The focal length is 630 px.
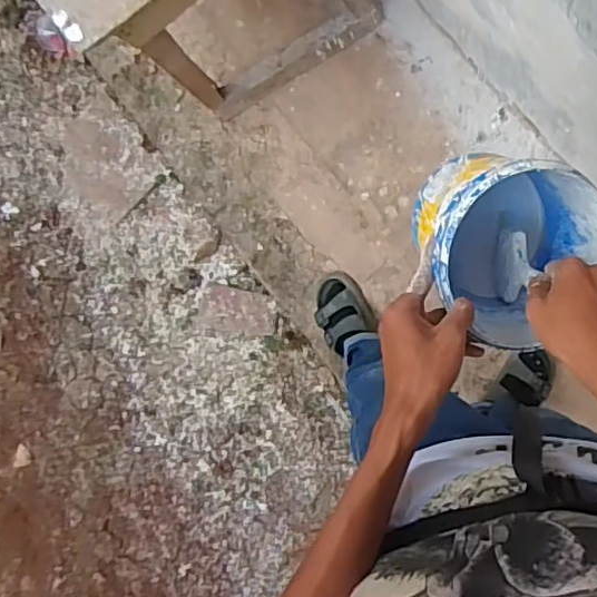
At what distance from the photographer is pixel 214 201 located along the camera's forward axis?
164.3 cm

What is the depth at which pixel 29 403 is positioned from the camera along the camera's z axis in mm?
1852

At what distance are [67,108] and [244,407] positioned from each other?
0.95 meters

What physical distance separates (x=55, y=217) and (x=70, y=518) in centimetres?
76.8

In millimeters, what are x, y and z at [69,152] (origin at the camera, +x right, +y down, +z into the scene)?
(-587, -410, 1849)

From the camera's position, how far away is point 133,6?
3.519 feet

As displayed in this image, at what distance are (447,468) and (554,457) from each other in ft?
0.29

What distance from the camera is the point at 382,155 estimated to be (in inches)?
58.14

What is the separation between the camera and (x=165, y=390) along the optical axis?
1733mm

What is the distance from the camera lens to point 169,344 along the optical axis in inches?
68.36

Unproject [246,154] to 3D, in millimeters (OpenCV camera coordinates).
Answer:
(-111, -365, 1593)

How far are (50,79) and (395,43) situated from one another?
998 millimetres

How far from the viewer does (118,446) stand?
1766 mm

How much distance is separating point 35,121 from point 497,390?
1.44 metres

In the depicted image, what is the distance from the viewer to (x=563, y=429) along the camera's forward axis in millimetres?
796

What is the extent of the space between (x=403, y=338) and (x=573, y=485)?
0.17 meters

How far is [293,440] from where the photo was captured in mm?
1635

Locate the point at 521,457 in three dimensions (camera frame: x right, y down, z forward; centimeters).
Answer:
(17.1, 11.9, 46.0)
